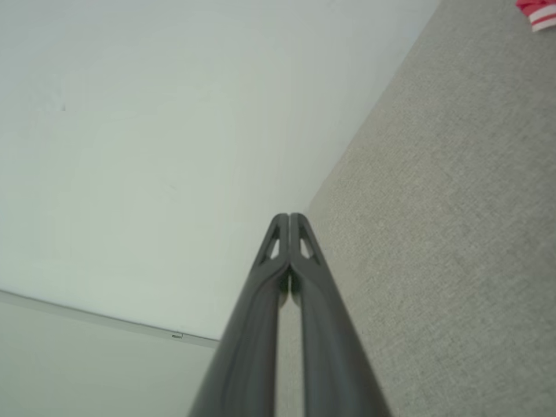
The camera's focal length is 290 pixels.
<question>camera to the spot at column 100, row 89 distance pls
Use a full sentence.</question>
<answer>The distance between the lens and the spot at column 100, row 89 is 0.569 m.</answer>
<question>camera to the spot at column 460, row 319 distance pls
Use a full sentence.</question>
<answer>The distance between the lens and the spot at column 460, row 319 is 0.157 m.</answer>
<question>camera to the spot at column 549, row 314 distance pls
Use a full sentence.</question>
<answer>The distance between the lens and the spot at column 549, row 314 is 0.121 m.</answer>
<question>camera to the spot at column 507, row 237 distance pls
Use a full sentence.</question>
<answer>The distance between the lens and the spot at column 507, row 237 is 0.148 m.</answer>
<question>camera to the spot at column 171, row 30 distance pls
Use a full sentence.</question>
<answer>The distance between the lens and the spot at column 171, row 30 is 0.514 m.</answer>
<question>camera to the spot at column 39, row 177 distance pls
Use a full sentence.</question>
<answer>The distance between the lens and the spot at column 39, row 177 is 0.684 m.</answer>
